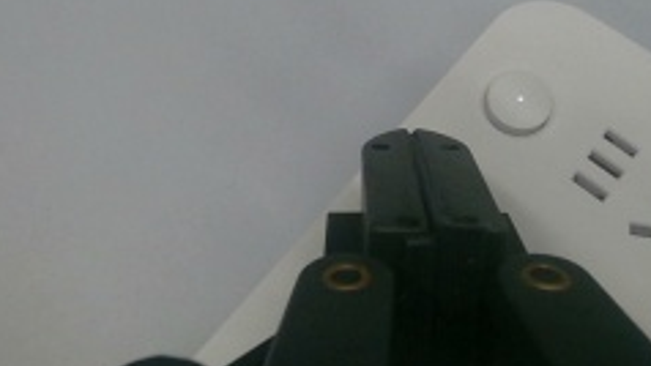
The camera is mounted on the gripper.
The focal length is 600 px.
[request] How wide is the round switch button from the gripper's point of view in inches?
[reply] roughly 0.6 inches
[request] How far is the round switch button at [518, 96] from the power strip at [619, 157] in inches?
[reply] roughly 1.0 inches
